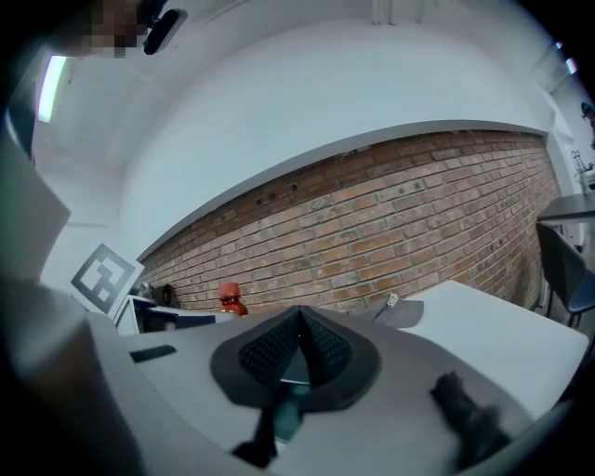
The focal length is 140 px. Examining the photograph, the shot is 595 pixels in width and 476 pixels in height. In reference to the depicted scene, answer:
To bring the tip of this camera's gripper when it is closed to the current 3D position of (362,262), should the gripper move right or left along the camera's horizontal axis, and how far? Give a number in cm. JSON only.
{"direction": "right", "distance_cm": 27.4}

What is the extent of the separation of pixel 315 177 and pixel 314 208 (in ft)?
0.499

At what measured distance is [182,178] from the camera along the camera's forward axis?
2.262 ft

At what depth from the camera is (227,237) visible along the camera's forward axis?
74.7 cm

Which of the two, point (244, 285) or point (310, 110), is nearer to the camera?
point (310, 110)

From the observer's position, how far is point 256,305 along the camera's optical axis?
27.20 inches

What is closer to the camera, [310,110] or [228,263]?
[310,110]

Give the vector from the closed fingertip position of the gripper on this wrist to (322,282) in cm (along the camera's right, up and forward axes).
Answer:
(10.9, -14.4, 49.7)

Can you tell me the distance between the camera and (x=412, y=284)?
1.638 feet

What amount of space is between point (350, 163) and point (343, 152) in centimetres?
6.2

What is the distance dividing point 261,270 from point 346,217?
47.6 centimetres

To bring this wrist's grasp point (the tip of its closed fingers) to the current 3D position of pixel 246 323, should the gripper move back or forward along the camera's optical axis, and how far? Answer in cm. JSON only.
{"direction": "back", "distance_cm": 3.9}

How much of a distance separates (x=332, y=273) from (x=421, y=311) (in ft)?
1.204

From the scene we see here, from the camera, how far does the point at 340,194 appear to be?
0.590 m

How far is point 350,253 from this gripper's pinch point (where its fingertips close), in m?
0.521

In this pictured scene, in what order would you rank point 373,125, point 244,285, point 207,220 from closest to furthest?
point 373,125 → point 244,285 → point 207,220

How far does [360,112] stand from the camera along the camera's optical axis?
17.00 inches

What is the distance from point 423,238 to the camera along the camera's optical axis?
1.614 ft

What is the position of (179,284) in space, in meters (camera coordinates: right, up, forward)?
(-0.947, -0.366, 0.888)

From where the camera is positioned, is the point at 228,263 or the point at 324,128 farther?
the point at 228,263

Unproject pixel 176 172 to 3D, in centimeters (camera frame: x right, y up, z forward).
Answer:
(-83.3, 44.4, 71.9)

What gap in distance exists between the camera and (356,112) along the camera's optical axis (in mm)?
436

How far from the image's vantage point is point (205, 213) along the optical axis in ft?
2.365

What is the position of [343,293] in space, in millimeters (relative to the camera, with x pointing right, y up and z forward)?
(194, -243, 578)

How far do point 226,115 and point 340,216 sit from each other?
34.17 inches

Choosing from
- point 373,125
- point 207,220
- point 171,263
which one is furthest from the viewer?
point 171,263

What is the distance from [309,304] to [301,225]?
0.366 m
